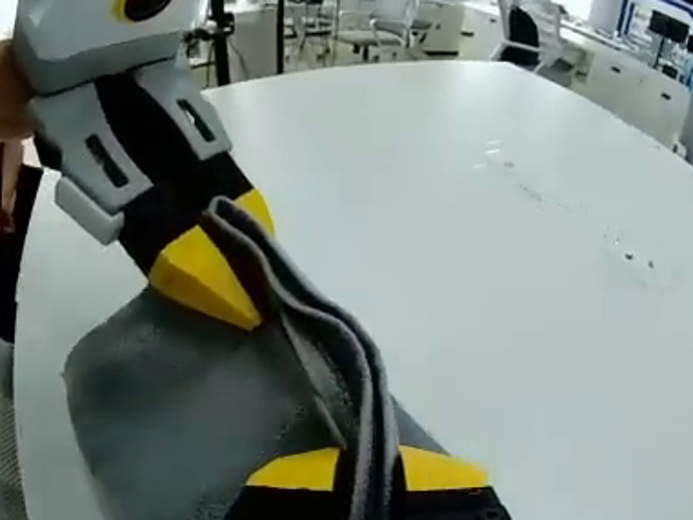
Input: How much distance separates the camera from point <653, 235>?
Output: 38.1 centimeters
Input: What's the distance to point <642, 390> from the camera position?
Output: 22.7 centimeters
Input: How far away does point <468, 244> sit from the point where this was shot?
Output: 34.4 centimeters
Input: Tell me the distance from the camera to point <361, 260>.
Output: 32.3 centimeters
Input: What distance is point <153, 79> from the camera at?
Output: 14.9 centimeters
Input: What's the distance from my viewpoint to point <622, 342>?
Output: 26.2 centimeters
Input: How far into the scene is point <617, 473>, counting from the camera?
Output: 18.1 centimeters
Input: What's the as-the-crow-flies distance from point <622, 342> to point <653, 235>?
Output: 22.7 centimeters
